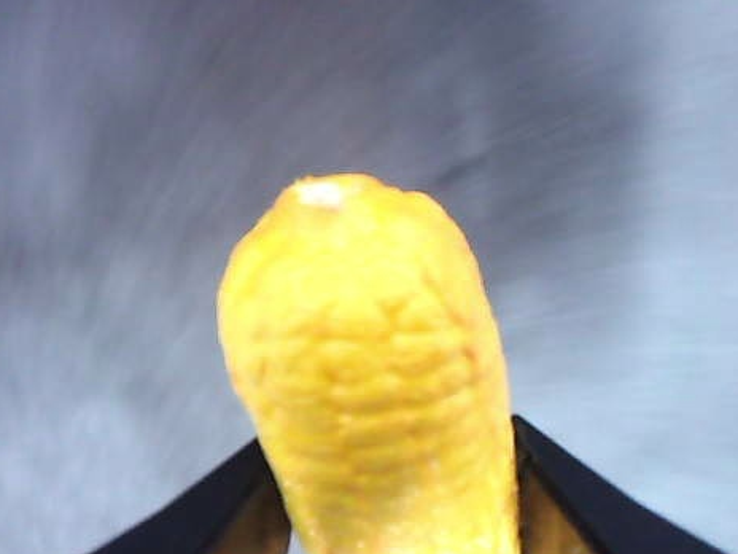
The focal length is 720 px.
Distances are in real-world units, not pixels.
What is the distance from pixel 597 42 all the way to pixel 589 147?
0.022m

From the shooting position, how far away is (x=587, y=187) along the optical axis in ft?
0.535

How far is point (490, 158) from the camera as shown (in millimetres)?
160

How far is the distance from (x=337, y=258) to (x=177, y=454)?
0.096 meters

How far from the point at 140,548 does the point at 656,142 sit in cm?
13.5

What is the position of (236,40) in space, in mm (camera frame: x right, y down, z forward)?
(-27, -48, 150)

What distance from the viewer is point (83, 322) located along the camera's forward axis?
15.9cm

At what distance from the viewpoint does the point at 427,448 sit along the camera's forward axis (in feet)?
0.309

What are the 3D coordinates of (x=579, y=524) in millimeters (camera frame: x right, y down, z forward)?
(25, 30, 86)

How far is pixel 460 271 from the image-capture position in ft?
0.318

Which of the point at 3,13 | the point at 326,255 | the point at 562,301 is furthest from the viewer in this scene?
the point at 562,301

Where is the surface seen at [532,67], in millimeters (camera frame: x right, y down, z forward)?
(35, -45, 156)

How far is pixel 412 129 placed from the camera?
6.19 inches

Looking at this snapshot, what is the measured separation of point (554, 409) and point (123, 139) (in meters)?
0.115

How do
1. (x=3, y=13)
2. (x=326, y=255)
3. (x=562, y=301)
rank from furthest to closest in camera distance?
(x=562, y=301)
(x=3, y=13)
(x=326, y=255)

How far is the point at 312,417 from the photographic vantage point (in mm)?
93

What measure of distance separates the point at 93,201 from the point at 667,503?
0.125 metres

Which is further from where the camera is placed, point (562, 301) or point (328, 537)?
point (562, 301)

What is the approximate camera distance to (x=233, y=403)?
165 mm

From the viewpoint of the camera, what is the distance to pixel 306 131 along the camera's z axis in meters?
0.155

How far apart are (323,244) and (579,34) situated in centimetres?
9.6

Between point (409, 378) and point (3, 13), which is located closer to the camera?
point (409, 378)

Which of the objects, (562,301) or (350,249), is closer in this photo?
(350,249)
